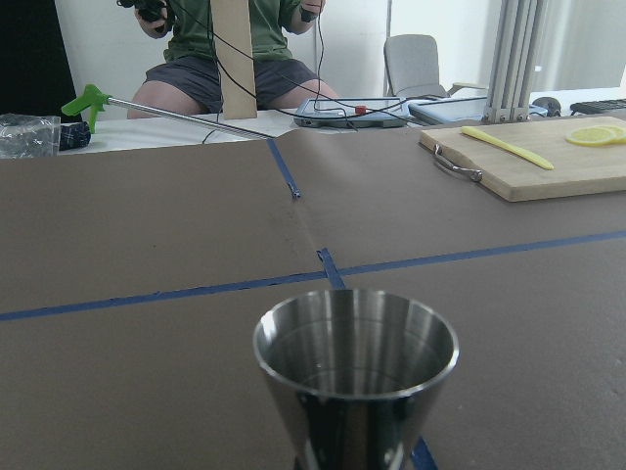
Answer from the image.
> Length of the straight line joining the spot at pixel (251, 302) and the spot at pixel (199, 408) (metres)? Round it.
Estimated: 0.10 m.
> In this picture, how far from the camera is the spot at pixel (130, 309) (metres)? Round it.
0.32 m.
> Range to the spot at pixel (245, 443) (metres)? Round it.
That's 0.22 m.
> hey which is further back, the spot at pixel (191, 272) or the spot at pixel (199, 408)
The spot at pixel (191, 272) is the more distant one.
> Is the spot at pixel (251, 302) nearer to the point the photo was taken from than the spot at pixel (597, 452)? (Y/N)
N.
